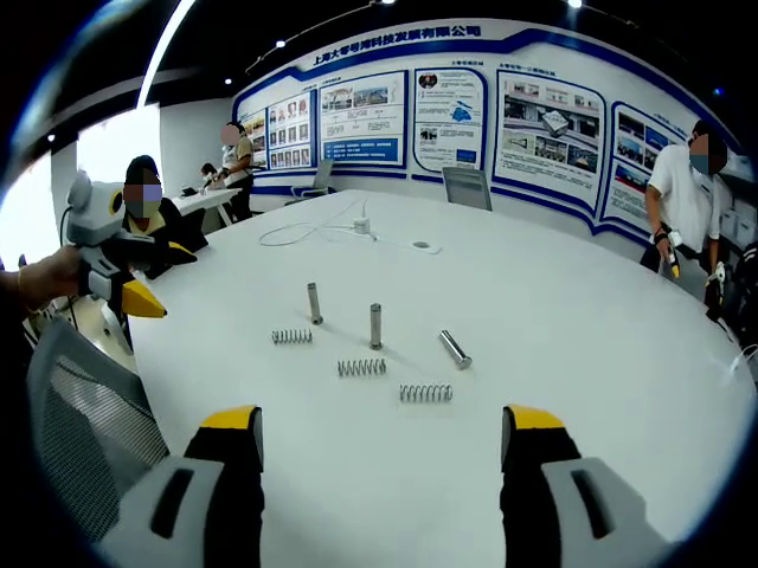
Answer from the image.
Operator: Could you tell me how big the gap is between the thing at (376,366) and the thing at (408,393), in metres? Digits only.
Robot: 0.030
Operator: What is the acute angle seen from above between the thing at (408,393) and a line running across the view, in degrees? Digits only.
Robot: 4
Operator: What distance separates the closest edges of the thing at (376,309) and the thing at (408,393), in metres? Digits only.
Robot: 0.065
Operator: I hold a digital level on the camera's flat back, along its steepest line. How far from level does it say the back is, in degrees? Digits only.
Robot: 60
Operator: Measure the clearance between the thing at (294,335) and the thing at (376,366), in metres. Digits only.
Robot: 0.060
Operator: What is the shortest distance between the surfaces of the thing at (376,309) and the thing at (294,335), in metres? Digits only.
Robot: 0.077
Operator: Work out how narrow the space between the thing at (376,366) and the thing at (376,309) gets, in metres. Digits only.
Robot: 0.018
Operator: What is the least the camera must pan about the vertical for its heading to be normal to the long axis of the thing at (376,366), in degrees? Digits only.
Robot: 9
